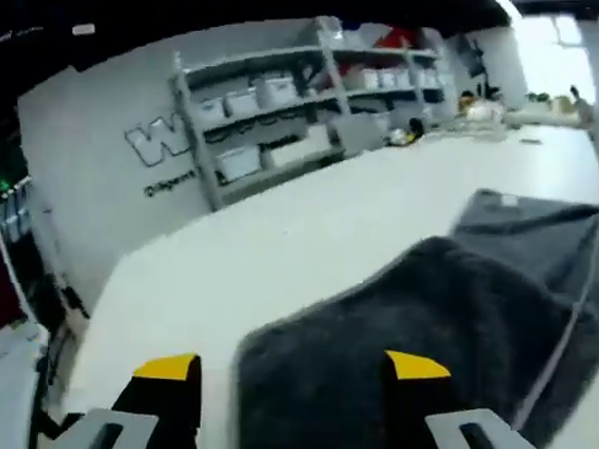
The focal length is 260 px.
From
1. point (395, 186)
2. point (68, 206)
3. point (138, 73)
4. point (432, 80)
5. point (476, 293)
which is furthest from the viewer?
point (432, 80)

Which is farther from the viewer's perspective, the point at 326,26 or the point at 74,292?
the point at 326,26

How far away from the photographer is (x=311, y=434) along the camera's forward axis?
0.142 m

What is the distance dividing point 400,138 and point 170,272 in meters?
1.250

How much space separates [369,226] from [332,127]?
2.557 meters

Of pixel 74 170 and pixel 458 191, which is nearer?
pixel 458 191

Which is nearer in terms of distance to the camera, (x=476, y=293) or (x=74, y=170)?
(x=476, y=293)

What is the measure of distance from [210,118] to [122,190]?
1.096m

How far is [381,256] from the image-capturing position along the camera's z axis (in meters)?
0.371

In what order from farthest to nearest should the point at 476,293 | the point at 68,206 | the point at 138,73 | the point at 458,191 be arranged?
the point at 138,73 → the point at 68,206 → the point at 458,191 → the point at 476,293

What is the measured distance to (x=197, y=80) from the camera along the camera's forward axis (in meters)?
2.112

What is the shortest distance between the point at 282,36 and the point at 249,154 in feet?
5.995

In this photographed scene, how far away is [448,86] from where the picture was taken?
12.776 feet

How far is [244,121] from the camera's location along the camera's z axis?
265.8 cm

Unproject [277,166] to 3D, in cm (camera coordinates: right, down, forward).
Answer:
(-20.6, -54.7, 242.6)

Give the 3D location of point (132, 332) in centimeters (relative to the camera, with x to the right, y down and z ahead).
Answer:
(-27.7, 17.5, 34.1)

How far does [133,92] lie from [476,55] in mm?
3201

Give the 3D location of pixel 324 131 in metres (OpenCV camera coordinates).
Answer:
(0.270, -1.017, 2.710)

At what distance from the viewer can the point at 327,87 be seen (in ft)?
10.022

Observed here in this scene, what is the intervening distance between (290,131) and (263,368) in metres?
3.017

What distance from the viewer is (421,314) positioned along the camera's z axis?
0.741 ft

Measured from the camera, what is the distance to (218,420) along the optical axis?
176 millimetres

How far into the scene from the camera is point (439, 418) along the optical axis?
58 millimetres
